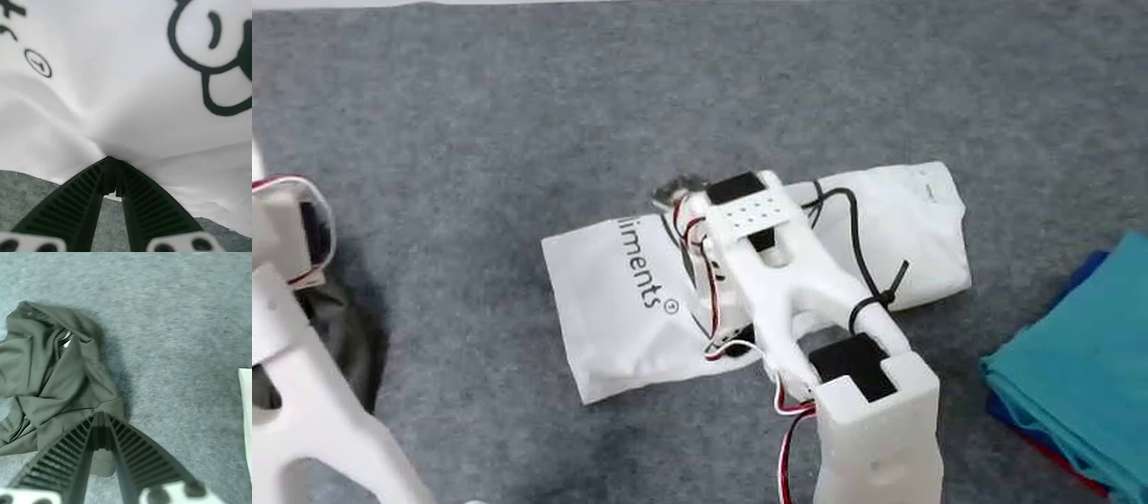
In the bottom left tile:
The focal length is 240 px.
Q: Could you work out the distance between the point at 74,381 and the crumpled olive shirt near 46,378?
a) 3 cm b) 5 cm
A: a
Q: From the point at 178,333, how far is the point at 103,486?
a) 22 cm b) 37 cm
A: a
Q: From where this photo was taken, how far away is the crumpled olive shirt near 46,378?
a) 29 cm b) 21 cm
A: a
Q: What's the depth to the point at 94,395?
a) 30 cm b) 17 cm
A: a
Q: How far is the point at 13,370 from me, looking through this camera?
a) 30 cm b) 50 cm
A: a
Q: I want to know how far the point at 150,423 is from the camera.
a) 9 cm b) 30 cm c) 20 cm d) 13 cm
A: b
